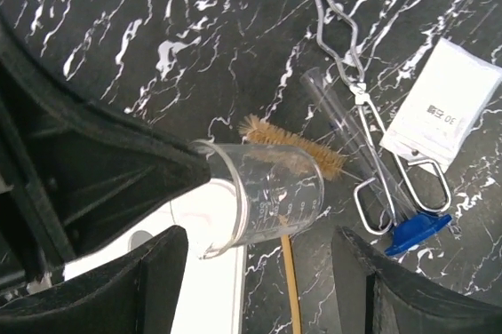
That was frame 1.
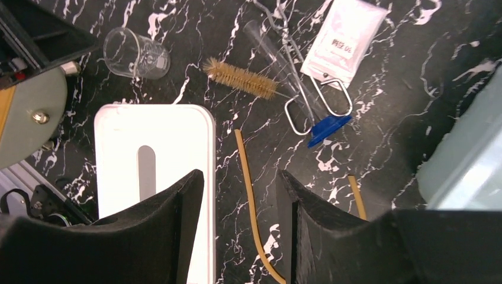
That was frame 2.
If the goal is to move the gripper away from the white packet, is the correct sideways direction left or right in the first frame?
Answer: left
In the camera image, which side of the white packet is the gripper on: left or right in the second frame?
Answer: left
